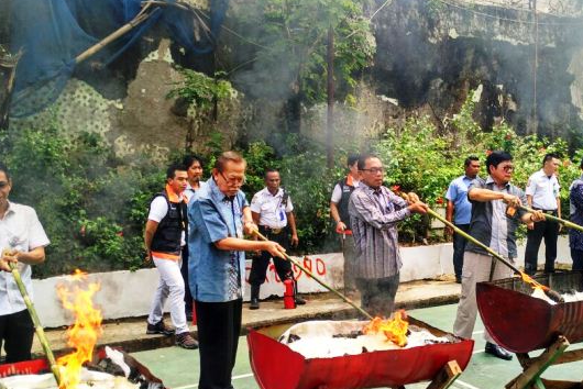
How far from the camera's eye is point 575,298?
5145mm

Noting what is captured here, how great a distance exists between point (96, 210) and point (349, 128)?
5.23 metres

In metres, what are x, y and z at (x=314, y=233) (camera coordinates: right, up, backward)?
(0.33, -0.57, -9.62)

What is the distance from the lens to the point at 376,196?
5.89 m

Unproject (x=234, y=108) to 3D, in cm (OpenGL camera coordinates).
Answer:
(-94, 144, -1098)

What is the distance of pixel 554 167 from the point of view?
1045cm

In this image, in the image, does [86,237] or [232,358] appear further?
[86,237]

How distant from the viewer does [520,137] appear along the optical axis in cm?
1441

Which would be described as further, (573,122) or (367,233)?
(573,122)

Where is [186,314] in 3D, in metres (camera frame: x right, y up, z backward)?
(-1.21, -1.38, -7.58)

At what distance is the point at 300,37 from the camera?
10632 millimetres

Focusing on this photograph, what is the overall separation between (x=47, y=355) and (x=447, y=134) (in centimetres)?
1160

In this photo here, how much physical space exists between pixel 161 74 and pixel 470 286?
621cm

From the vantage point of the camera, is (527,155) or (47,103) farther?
(527,155)

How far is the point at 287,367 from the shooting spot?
3.77 m

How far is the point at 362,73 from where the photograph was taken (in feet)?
40.6

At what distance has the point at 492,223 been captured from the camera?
6127 mm

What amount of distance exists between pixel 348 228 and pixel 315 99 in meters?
3.44

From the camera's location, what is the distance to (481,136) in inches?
536

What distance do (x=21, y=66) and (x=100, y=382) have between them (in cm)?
705

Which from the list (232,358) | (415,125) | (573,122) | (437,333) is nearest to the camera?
(437,333)

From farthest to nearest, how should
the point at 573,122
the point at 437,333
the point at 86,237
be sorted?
1. the point at 573,122
2. the point at 86,237
3. the point at 437,333

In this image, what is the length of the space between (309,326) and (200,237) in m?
1.09
